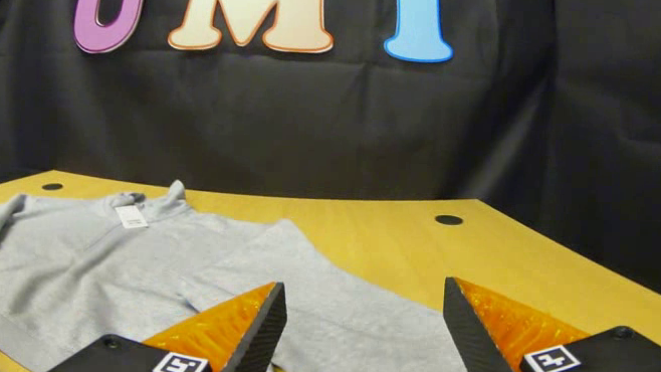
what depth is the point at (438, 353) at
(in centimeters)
Around 23.2 cm.
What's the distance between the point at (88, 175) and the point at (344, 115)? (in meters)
Around 0.695 m.
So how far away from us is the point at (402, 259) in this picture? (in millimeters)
Around 424 mm.
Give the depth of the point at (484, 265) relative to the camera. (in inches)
Around 15.8 in.
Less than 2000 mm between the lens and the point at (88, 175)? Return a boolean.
True
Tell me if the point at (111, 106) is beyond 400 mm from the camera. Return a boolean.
True
